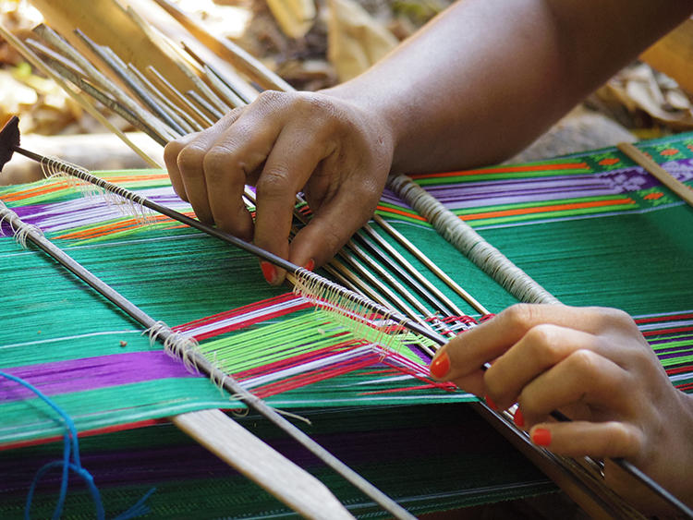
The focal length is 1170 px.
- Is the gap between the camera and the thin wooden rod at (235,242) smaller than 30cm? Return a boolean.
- false
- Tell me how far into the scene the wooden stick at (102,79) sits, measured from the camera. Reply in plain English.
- The wooden stick at (102,79) is at a depth of 66.0cm.
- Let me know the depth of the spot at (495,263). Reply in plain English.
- Looking through the camera, the spot at (495,263) is about 61.5cm away.
